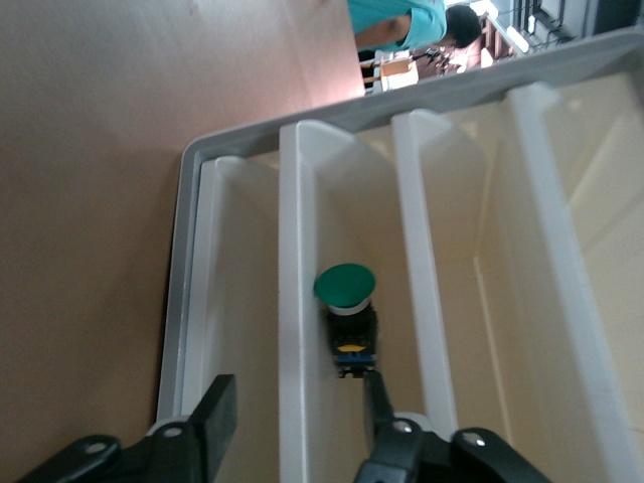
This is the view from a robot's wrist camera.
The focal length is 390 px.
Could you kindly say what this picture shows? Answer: The picture shows a robot gripper over a divided bin that holds a small object with a green top and a dark body.
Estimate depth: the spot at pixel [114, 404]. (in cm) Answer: Approximately 19.1 cm.
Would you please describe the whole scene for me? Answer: A pale bin with a grey rim and white dividers sits on a brownish surface, and a small object with a round green top and a dark body is in one of its sections. Two black gripper fingers reach in from the bottom edge. A person in a teal shirt can be seen in the background at the top.
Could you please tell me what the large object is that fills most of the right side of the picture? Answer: It is a pale plastic bin with a grey rim, split into sections by white dividers.
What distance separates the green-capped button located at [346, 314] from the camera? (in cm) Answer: Approximately 23.5 cm.
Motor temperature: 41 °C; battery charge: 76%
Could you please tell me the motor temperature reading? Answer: The motor temperature is 41 °C.
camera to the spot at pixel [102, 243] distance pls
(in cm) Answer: Approximately 19.7 cm.
